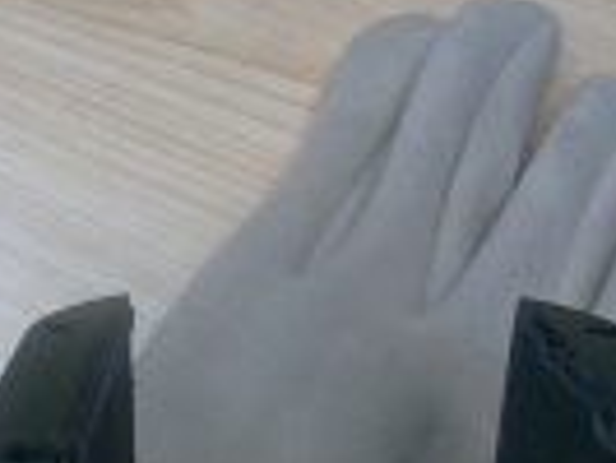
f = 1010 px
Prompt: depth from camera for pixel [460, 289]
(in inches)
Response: 7.0 in

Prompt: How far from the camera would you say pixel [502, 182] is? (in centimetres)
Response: 19.6 cm

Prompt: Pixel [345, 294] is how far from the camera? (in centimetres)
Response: 17.4 cm

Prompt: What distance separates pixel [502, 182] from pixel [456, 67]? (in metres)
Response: 0.026 m

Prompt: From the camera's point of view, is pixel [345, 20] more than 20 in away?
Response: nope

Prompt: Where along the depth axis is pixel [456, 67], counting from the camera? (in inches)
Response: 8.1 in

